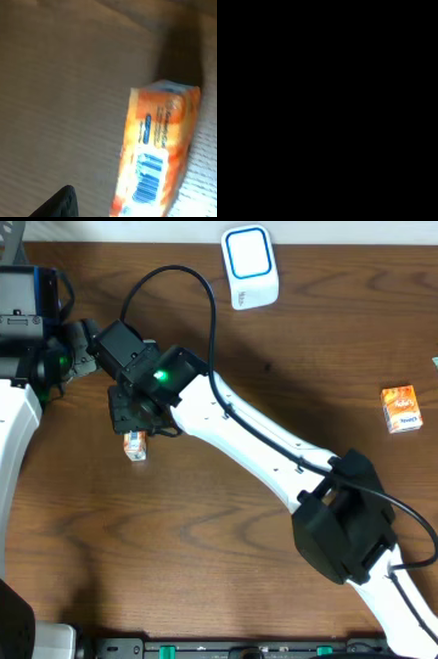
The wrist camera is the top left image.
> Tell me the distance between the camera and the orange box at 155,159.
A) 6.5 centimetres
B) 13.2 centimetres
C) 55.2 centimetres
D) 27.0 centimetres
B)
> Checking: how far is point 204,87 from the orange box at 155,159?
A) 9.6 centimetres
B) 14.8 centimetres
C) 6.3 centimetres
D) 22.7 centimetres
C)
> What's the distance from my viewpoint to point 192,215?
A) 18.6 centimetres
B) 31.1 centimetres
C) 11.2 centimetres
A)
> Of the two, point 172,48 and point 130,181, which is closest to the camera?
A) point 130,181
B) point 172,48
A)
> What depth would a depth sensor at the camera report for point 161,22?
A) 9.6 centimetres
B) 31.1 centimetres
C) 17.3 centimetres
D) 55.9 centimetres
C)
